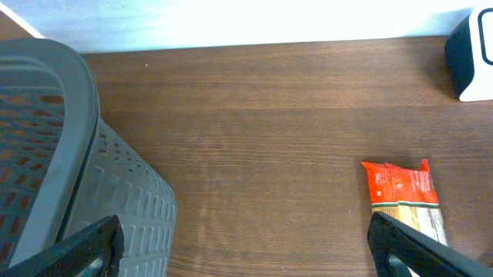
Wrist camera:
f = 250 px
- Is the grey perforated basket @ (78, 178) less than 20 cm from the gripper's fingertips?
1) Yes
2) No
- 1
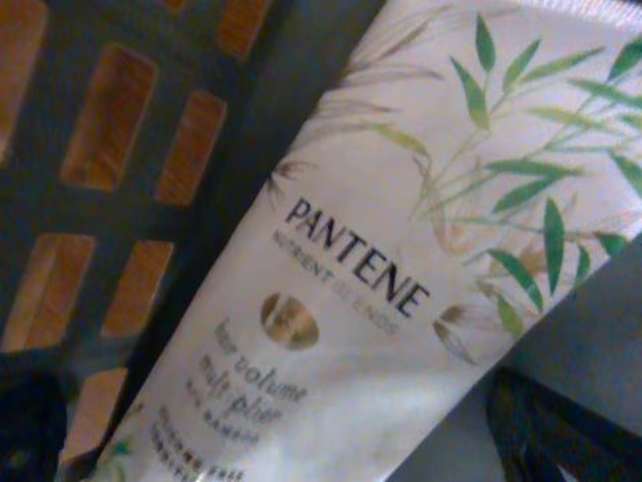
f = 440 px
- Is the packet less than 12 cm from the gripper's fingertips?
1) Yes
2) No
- 1
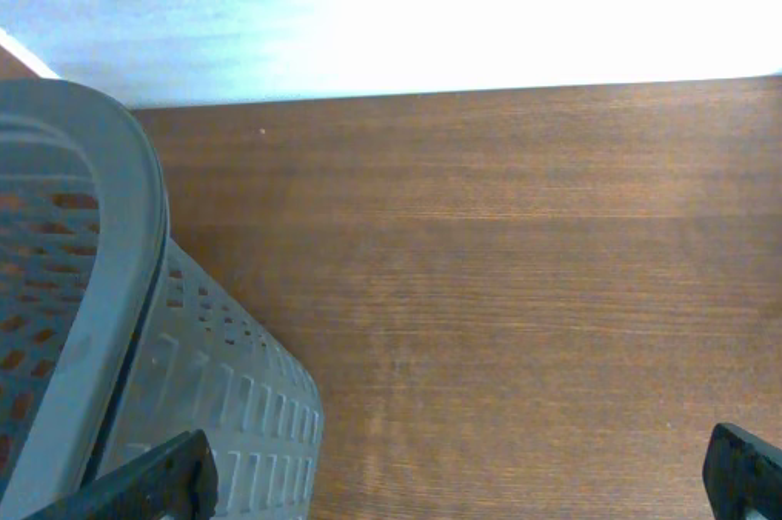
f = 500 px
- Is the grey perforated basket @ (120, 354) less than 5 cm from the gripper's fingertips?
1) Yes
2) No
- 2
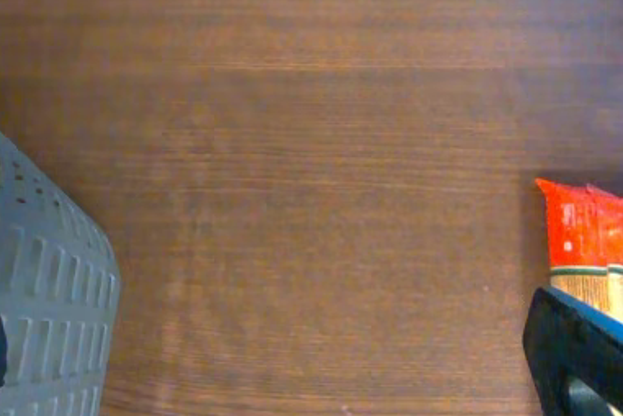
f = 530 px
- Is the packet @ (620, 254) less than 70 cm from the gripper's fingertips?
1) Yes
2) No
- 1
